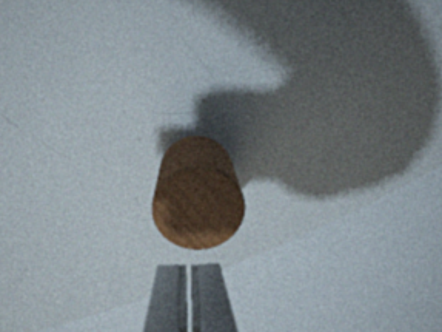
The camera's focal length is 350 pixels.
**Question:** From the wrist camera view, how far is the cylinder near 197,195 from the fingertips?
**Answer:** 0.048 m

